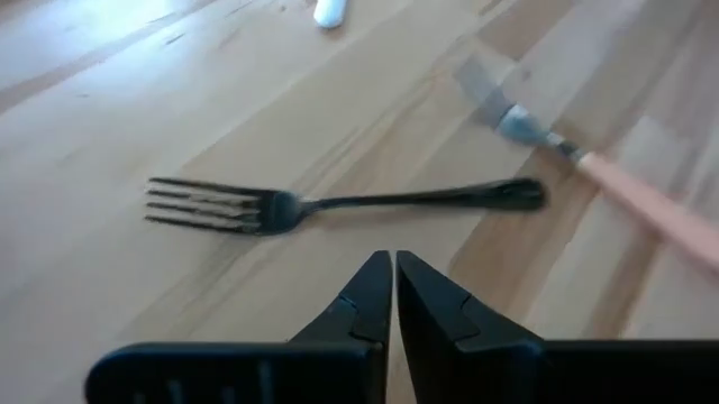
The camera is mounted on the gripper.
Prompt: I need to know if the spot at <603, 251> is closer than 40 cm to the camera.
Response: yes

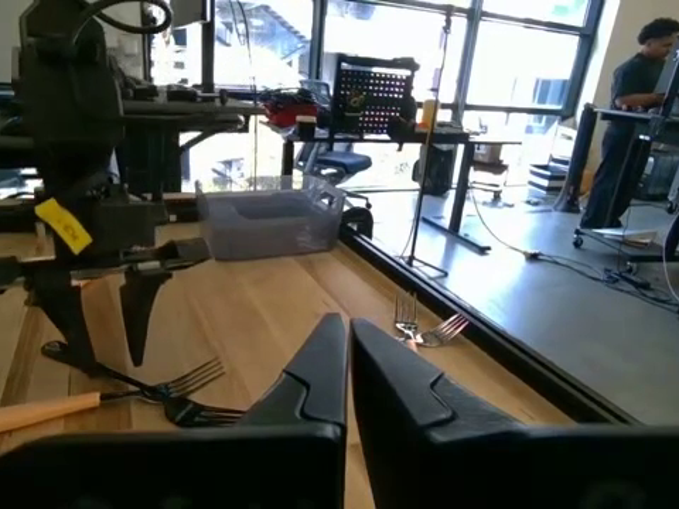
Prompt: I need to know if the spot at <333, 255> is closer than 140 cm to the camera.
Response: yes

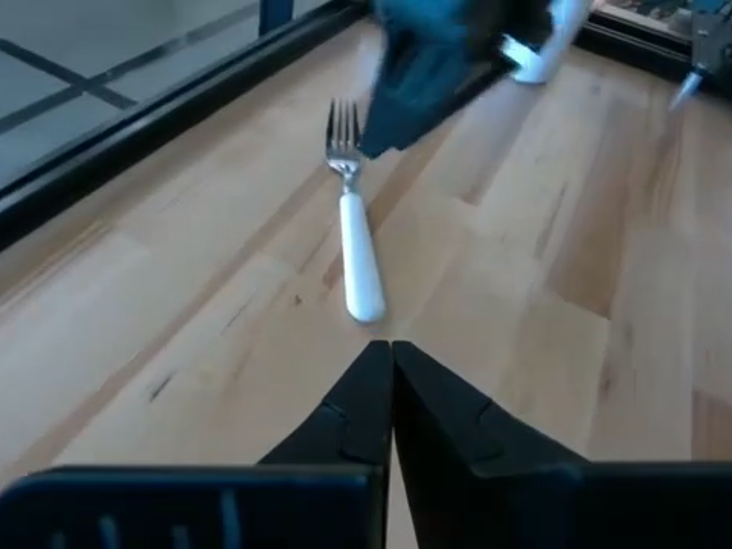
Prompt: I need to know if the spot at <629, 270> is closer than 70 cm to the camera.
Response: yes

